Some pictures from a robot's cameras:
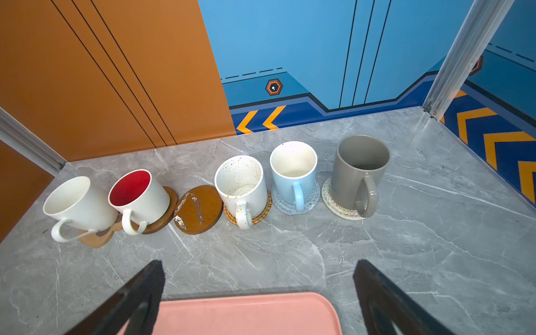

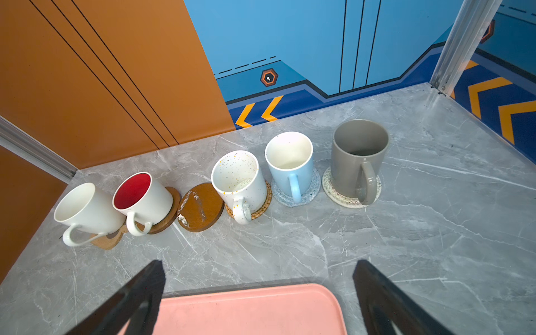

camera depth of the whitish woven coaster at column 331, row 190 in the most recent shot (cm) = 37
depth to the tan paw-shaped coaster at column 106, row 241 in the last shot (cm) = 43
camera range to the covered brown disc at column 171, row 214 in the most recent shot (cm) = 43
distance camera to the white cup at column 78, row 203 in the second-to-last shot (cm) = 35
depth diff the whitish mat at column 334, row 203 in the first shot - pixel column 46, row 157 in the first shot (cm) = -22
